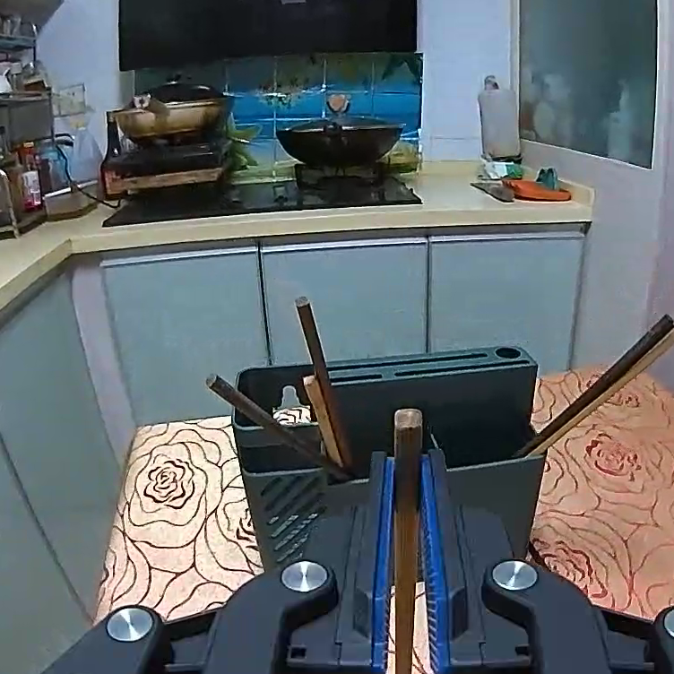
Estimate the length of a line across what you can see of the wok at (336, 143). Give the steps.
Real span ≈ 28.2 cm
Edges: (282, 147), (398, 139)
Span in pixels = sqrt((398 - 282)^2 + (147 - 139)^2) = 116 px
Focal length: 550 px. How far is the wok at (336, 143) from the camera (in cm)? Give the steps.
Distance = focal length * real span / span in pixels = 550 * 28.2 / 116 = 133.7 cm
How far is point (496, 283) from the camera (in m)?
1.253
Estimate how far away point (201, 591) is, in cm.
38.4
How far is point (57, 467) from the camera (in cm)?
93.3
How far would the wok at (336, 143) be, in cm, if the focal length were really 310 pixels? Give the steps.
Distance = focal length * real span / span in pixels = 310 * 28.2 / 116 = 75.4 cm
